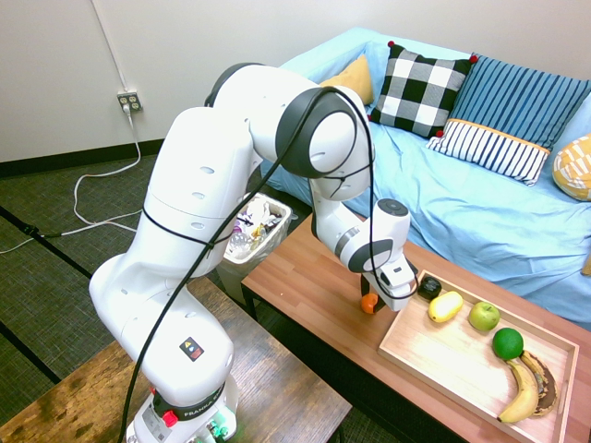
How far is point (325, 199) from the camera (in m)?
0.740
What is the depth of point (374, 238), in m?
0.746
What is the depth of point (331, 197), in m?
0.621
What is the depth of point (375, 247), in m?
0.738
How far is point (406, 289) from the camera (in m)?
0.840
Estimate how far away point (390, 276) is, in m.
0.824
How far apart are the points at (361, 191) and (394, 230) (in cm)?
21.3
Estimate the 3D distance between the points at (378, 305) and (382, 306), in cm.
1.5
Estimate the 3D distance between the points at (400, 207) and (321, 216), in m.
0.166
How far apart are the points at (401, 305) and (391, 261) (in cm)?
11.0
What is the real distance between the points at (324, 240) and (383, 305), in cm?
28.2
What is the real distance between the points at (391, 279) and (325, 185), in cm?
33.5
